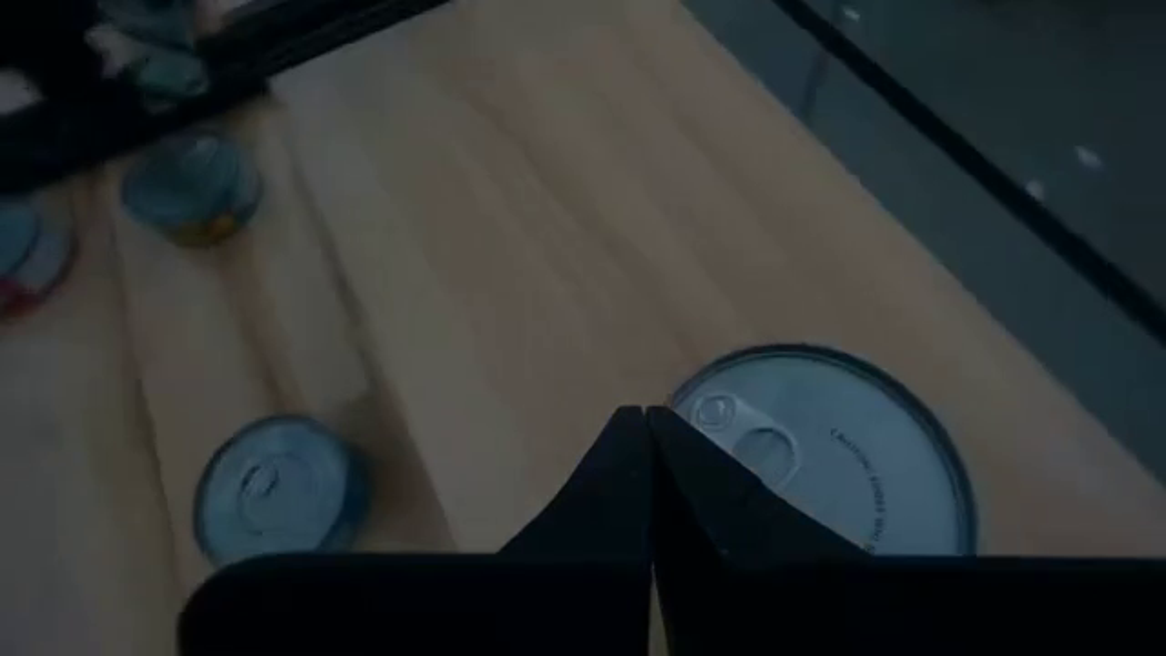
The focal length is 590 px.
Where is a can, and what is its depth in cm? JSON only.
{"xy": [281, 498], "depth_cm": 31.4}
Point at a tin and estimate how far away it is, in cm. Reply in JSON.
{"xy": [192, 188], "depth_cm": 42.1}
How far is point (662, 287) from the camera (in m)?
0.223
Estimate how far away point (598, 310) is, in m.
0.220
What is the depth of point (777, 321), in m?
0.213
